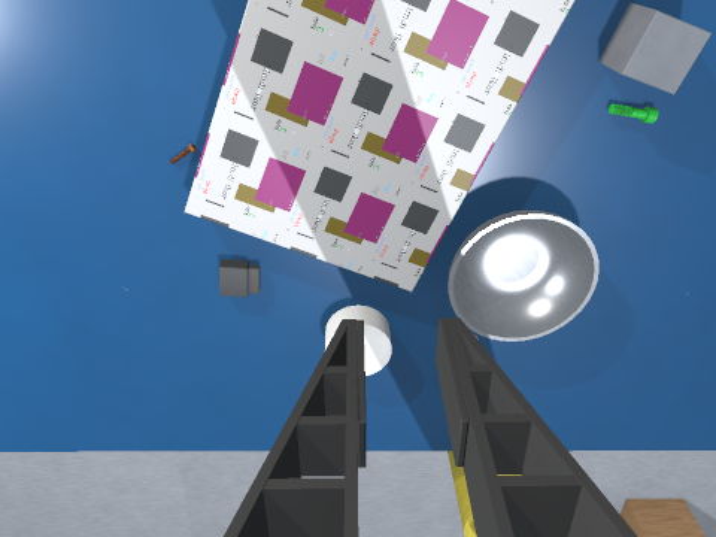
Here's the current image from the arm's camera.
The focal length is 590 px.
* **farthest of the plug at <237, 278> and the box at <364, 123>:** the plug
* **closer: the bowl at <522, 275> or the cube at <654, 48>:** the cube
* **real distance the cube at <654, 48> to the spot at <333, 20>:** 16.8 cm
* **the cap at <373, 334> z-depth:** 40.9 cm
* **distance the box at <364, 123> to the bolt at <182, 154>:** 11.5 cm
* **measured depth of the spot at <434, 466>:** 144.7 cm
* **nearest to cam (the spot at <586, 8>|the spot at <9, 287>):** the spot at <586, 8>
